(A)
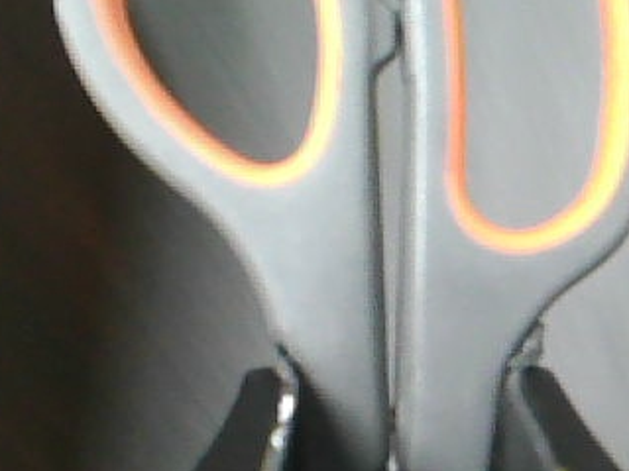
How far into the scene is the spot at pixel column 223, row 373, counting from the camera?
36 centimetres
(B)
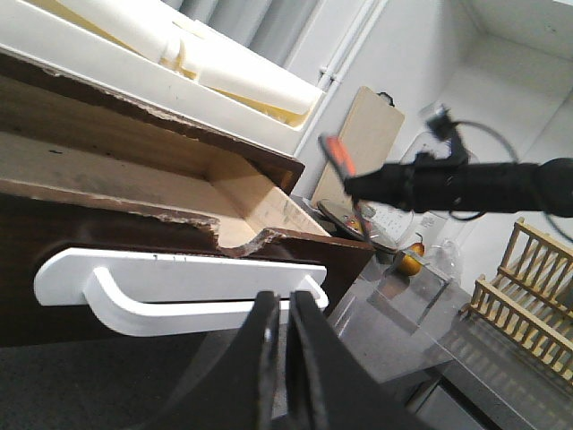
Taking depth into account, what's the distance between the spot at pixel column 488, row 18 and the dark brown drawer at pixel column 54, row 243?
160 centimetres
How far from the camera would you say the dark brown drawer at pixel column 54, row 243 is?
20 centimetres
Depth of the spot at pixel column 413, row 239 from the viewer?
132 centimetres
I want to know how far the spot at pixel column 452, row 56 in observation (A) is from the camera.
10 centimetres
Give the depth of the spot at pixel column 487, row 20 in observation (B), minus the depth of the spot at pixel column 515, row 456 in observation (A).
139 centimetres
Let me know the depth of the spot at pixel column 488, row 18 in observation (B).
146 centimetres
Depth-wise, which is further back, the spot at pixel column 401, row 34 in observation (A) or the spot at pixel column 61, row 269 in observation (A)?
the spot at pixel column 61, row 269 in observation (A)
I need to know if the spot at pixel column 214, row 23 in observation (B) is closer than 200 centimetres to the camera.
yes
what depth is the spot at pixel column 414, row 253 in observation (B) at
123 centimetres
